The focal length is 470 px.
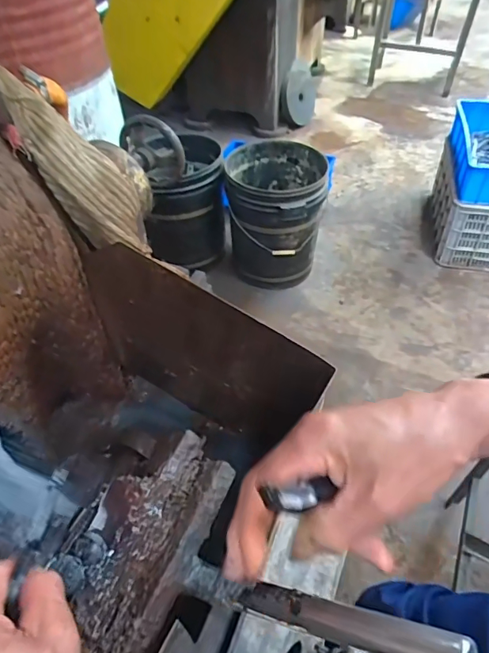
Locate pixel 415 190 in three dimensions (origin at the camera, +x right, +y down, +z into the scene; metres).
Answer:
(0.853, -0.676, 2.320)

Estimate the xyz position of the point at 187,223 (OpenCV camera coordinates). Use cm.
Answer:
(-21.5, -39.0, 177.1)

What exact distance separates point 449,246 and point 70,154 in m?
1.680

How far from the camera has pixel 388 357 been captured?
5.015ft

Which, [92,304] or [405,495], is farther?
[92,304]

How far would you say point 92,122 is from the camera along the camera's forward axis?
5.425 ft

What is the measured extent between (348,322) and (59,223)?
1331mm

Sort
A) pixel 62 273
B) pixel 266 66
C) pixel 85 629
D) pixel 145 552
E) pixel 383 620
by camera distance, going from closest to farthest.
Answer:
1. pixel 383 620
2. pixel 85 629
3. pixel 145 552
4. pixel 62 273
5. pixel 266 66

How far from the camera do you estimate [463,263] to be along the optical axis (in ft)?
6.028

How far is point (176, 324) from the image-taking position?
47.0 cm

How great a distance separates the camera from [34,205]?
43.4 centimetres

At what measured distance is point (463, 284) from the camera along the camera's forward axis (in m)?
1.788

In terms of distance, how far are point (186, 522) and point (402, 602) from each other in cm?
36.4

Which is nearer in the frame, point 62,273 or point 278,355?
point 278,355

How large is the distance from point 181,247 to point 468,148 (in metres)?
1.145

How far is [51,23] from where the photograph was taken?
1.366m

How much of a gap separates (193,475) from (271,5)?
8.801ft

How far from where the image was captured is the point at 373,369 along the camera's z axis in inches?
58.96

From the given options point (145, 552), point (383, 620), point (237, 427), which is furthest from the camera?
point (237, 427)

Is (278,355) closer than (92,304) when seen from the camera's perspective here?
Yes

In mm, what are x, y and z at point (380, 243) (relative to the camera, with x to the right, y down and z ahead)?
(608, -369, 2076)

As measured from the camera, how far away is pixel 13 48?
1.307 metres

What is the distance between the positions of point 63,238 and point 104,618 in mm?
334
